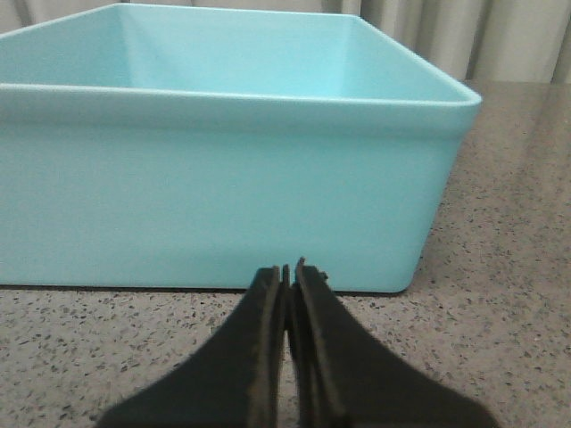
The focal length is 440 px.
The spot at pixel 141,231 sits 19.5 centimetres from the camera.
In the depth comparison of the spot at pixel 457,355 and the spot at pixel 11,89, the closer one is the spot at pixel 11,89.
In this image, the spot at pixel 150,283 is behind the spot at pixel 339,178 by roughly 3.0 centimetres.
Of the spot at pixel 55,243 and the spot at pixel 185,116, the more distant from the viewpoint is the spot at pixel 55,243.
